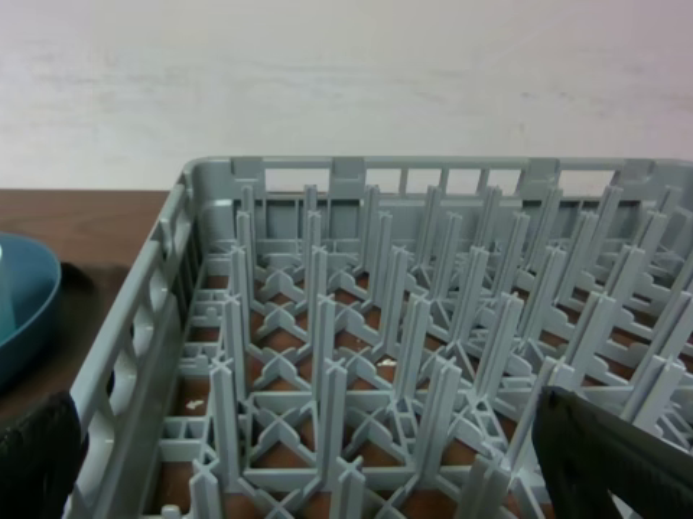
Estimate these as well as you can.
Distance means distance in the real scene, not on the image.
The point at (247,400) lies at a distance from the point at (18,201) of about 464 millimetres.
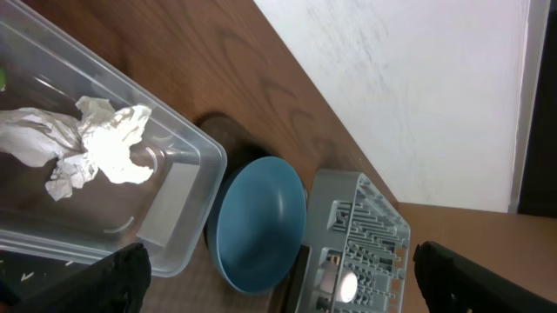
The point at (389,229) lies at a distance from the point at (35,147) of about 866 millimetres.
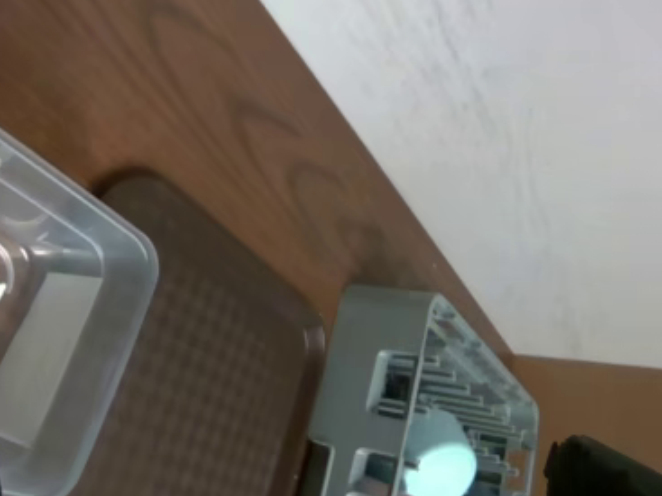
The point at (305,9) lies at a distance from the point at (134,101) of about 196 millimetres.
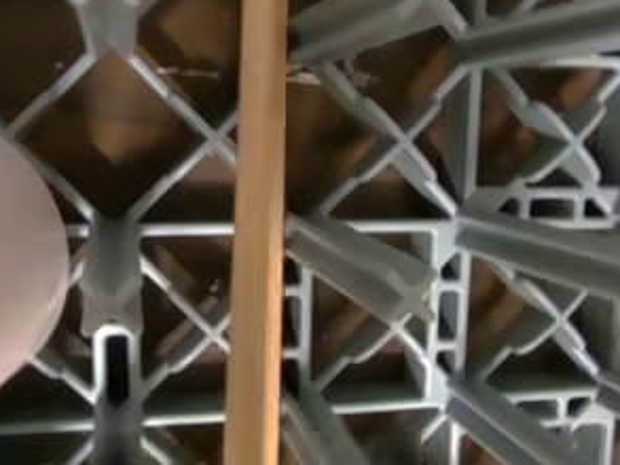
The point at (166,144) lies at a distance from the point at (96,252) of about 39 millimetres.
